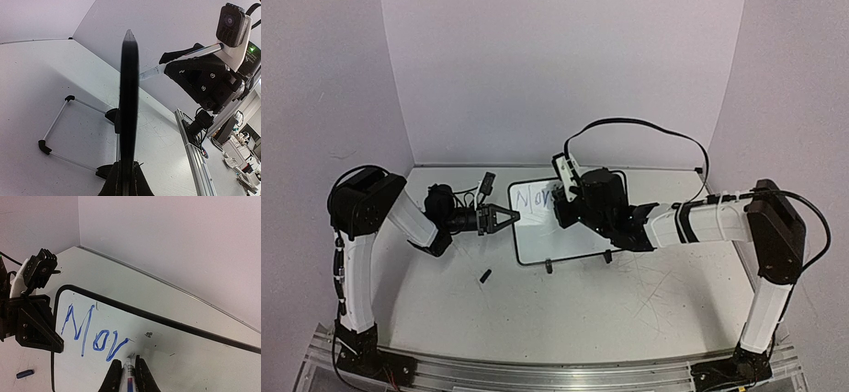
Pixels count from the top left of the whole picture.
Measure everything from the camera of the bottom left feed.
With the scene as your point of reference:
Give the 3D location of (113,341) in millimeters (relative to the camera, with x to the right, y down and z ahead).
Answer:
(-14, 48, 140)

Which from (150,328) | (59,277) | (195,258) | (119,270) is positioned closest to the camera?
(150,328)

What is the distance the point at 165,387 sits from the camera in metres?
0.13

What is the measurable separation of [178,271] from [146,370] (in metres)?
0.46

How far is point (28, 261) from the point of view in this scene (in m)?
0.15

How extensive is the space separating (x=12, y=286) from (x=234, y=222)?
1.699ft

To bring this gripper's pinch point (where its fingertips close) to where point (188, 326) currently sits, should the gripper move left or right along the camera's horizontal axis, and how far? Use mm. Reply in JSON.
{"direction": "right", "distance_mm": 54}

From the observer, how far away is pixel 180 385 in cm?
12.3

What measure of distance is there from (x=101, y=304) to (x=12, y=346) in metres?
0.32

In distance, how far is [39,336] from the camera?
0.17 meters

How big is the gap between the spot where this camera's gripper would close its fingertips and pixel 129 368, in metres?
0.01

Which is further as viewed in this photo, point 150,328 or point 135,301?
point 135,301

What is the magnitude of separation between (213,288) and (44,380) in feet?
1.80

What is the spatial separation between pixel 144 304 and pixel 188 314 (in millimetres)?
138

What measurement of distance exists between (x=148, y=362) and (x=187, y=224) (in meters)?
0.41

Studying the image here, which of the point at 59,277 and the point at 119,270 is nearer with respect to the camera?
the point at 59,277

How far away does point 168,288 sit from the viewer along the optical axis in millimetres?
471

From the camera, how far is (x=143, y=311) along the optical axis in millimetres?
129

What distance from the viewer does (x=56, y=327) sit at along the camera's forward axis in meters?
0.16

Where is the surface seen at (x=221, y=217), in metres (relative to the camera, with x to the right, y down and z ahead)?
(0.265, -0.218, 0.294)

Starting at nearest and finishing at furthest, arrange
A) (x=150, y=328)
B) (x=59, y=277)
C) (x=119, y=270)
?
(x=150, y=328) → (x=59, y=277) → (x=119, y=270)

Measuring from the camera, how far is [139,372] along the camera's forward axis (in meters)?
0.08

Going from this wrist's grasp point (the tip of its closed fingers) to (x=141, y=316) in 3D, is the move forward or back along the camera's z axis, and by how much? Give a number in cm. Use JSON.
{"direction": "forward", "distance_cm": 3.5}

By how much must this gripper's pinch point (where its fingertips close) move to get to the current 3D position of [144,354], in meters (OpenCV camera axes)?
(0.014, 0.009, 0.038)

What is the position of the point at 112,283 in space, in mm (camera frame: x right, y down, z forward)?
(-51, -37, 468)

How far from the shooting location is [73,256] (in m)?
0.59

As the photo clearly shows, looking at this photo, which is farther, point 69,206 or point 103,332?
point 69,206
